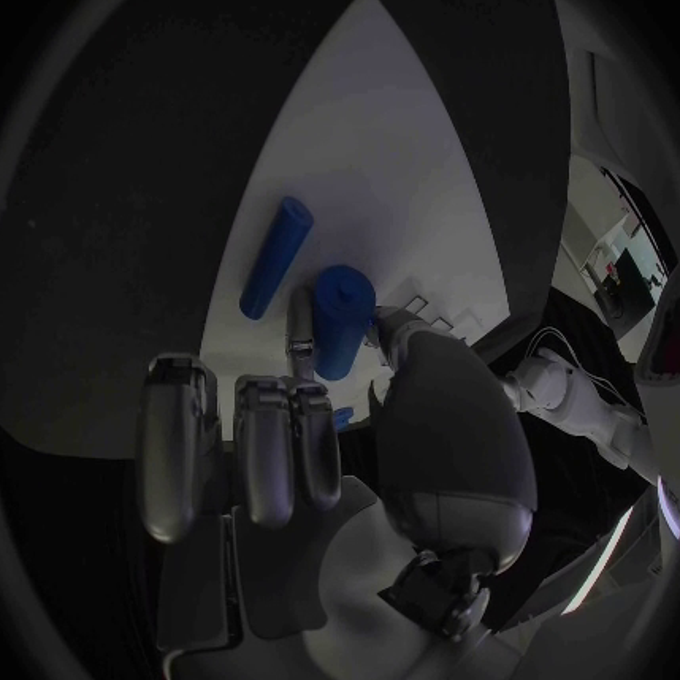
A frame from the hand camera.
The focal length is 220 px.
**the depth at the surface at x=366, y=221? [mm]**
Maybe 101 mm.

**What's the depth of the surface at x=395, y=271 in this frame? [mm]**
Approximately 136 mm.

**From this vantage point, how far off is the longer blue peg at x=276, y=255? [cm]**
About 8.0 cm from the camera.

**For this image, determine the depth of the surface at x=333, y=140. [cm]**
Depth: 6.8 cm.

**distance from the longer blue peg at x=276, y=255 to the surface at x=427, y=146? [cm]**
Around 7.7 cm.

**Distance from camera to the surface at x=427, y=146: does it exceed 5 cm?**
yes

